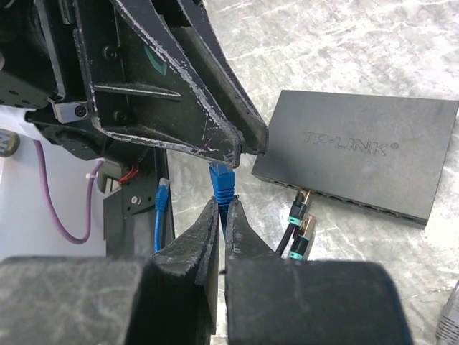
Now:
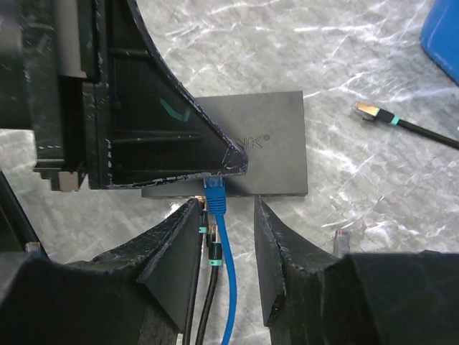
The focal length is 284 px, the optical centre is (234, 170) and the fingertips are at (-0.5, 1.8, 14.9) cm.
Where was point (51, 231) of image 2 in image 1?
[179, 184]
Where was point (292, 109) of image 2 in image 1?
[439, 120]
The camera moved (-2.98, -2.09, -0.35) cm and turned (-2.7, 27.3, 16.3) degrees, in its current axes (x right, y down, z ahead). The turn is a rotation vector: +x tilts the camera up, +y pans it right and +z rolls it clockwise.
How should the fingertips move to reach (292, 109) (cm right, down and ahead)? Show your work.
Match in image 1: (439, 120)
Lens distortion: small
Corrected for the turn = (439, 120) rotated by (2.7, -27.3, -16.3) degrees = (260, 86)
Disparity in x = 260 - 292 = -32 px
Pixels from centre = 260 - 234 = 26 px
Depth = (focal length * move right - pixels from centre * move ahead) / disparity = (284 * (-2.98) - 26 * (-0.35)) / (-32) = (-846.32 - (-9.1)) / (-32) = -837.22 / (-32) = 26.2 cm
Right of the camera = (x - centre x) * depth / focal length = (292 - 234) * 26.2 / 284 = 5.4 cm
Down from the camera = (y - centre y) * depth / focal length = (109 - 170) * 26.2 / 284 = -5.6 cm
Offset = (right, down, depth) - fingertips = (5.4, -5.6, 26.2) - (-0.5, 1.8, 14.9) = (5.9, -7.4, 11.3) cm
Between the fingers? no
